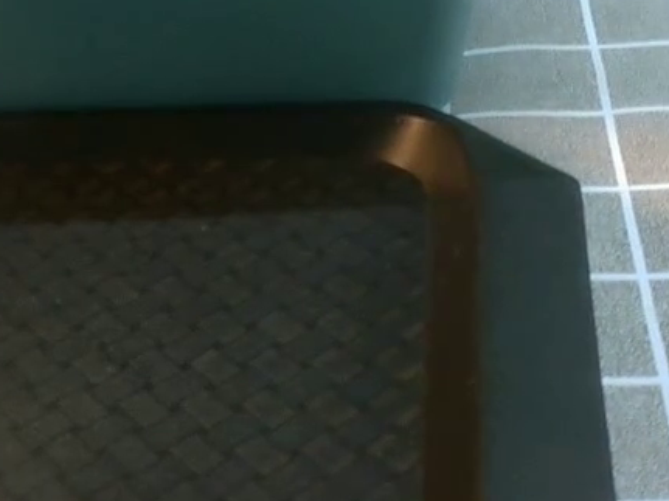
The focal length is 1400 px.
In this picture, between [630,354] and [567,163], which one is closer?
[630,354]

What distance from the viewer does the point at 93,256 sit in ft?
1.208

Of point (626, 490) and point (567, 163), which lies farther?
point (567, 163)

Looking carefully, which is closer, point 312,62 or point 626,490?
point 626,490

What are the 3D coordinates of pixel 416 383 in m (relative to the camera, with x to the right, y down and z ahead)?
(0.019, 0.030, 0.317)

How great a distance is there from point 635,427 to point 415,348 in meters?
0.054

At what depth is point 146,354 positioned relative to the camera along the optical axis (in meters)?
0.334

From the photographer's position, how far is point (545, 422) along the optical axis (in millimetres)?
266

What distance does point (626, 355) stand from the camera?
324 millimetres

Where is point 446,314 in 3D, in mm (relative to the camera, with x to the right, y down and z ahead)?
(26, 15, 330)

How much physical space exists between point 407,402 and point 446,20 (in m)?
0.121

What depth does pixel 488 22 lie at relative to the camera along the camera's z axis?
18.16 inches

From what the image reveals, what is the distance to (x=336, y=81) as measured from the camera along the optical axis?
0.404 metres

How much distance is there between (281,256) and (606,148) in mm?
100

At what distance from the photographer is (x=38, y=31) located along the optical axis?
396 mm

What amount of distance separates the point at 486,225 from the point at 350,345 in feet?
0.141

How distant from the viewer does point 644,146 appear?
393 millimetres

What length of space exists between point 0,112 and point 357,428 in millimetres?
174

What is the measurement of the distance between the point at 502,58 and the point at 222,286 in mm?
138

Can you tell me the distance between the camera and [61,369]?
0.332 meters

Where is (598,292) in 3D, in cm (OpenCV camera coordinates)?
(6.4, 1.0, 34.3)
